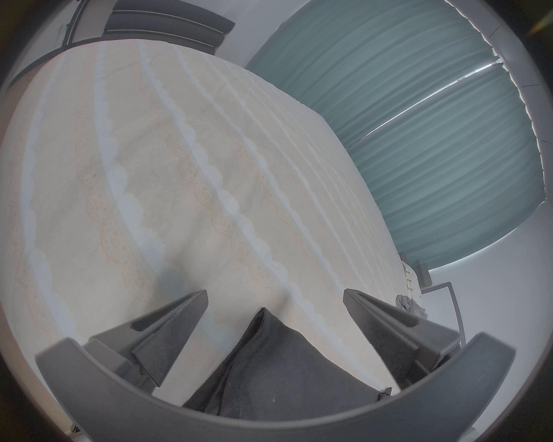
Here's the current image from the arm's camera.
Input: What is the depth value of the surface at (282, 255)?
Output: Approx. 16.0 cm.
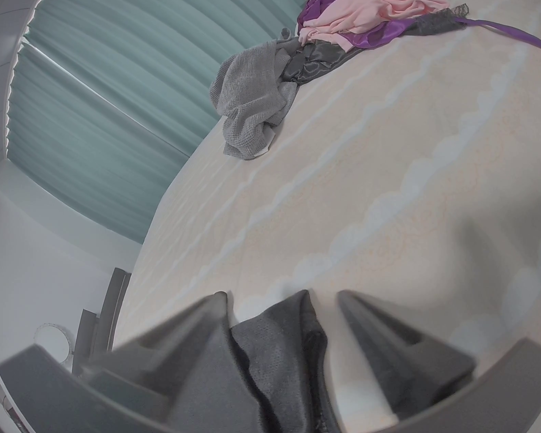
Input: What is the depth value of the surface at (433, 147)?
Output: Approx. 7.8 cm.
